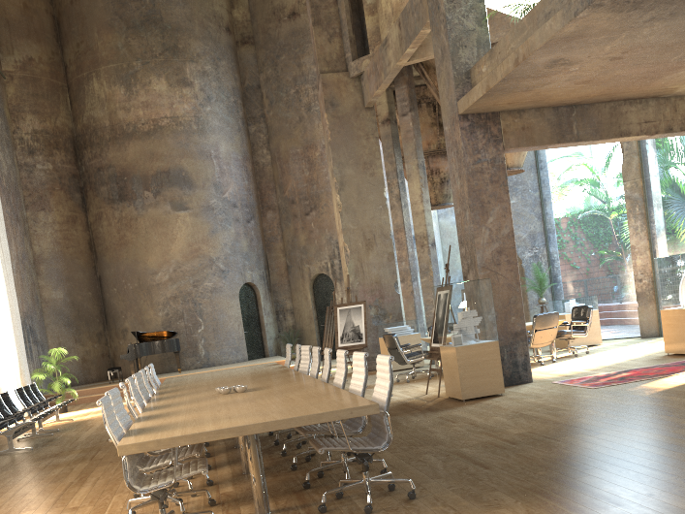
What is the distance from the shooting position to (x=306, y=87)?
25962 millimetres

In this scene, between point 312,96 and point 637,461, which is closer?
point 637,461

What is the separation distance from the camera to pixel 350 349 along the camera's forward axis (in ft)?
55.3

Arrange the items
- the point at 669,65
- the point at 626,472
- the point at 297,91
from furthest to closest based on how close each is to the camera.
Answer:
the point at 297,91 → the point at 669,65 → the point at 626,472

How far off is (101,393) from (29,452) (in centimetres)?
978

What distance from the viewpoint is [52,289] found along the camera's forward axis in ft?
79.8

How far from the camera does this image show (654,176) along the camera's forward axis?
3185 cm

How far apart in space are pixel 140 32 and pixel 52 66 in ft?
9.52

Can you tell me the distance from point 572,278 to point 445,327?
1415 cm

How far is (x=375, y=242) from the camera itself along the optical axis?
18.9 meters

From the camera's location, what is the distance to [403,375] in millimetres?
16206

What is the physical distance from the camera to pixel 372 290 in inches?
739

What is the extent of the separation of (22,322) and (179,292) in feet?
15.2

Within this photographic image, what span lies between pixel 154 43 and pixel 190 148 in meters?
2.98

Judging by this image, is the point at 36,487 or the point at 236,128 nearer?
the point at 36,487

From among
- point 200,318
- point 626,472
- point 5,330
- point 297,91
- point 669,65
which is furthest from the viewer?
point 297,91

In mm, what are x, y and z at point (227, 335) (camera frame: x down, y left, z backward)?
(2259, 3314, -24724)

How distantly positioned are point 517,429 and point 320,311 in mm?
18167

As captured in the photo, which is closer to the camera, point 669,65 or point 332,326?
point 669,65

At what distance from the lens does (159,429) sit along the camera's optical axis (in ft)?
18.5

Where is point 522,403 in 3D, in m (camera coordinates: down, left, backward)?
(1.73, -2.13, -9.85)

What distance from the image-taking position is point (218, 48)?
1027 inches

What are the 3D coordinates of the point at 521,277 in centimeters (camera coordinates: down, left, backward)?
(46, -402, -1901)
